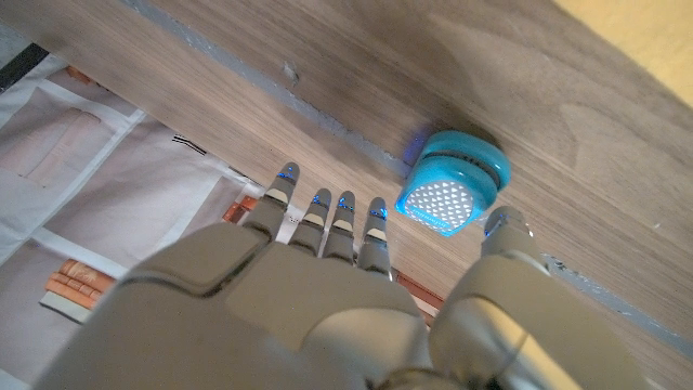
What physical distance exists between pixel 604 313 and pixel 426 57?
0.928ft

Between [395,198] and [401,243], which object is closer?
[395,198]

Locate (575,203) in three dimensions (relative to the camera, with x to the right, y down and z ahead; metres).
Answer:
(0.138, 0.000, 0.147)

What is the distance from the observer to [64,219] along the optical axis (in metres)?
0.372

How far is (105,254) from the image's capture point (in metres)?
0.368

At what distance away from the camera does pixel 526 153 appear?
0.448 ft

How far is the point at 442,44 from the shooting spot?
113 millimetres

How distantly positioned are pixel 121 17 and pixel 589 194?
0.393 metres

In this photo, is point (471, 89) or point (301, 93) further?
point (301, 93)

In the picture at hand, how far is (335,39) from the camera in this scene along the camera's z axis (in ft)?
0.449

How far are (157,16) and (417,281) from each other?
457mm

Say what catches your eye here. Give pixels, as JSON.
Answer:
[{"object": "felt sheet", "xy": [650, 22]}]

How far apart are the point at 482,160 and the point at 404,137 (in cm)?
5.7

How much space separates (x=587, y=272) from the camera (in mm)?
193

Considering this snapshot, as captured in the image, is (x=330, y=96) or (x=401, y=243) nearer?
(x=330, y=96)

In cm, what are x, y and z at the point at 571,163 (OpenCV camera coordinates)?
(11.8, -2.0, 12.9)

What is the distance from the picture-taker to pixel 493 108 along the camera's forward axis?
0.410ft

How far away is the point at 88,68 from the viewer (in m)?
0.389
